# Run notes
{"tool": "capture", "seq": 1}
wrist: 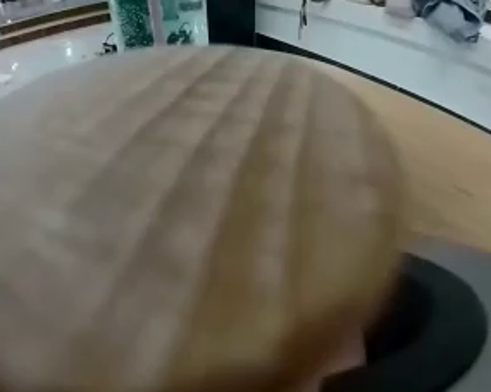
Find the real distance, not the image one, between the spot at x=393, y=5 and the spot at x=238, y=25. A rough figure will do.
Estimated: 73 centimeters.
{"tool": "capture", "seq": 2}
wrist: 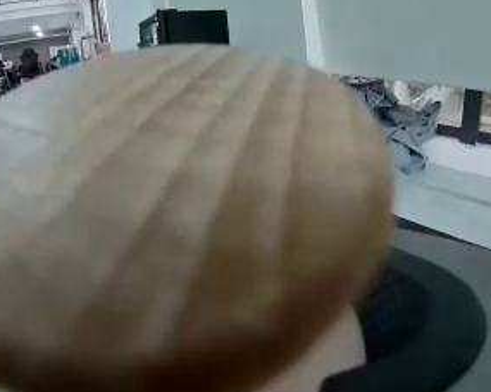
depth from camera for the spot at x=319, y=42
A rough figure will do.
That's 128 centimeters.
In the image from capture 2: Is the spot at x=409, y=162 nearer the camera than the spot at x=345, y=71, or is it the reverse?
The spot at x=409, y=162.
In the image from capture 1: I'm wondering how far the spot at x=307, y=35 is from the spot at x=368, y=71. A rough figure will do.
Estimated: 37 centimeters.
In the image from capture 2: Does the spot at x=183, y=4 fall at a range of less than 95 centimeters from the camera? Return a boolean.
False
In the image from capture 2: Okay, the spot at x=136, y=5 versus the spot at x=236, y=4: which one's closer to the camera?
The spot at x=236, y=4, by the look of it.
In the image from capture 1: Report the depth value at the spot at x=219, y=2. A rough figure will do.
96 centimeters or so.
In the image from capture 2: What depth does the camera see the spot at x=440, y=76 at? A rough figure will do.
Its depth is about 92 centimeters.
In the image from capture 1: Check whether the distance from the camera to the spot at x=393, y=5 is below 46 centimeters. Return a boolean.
False
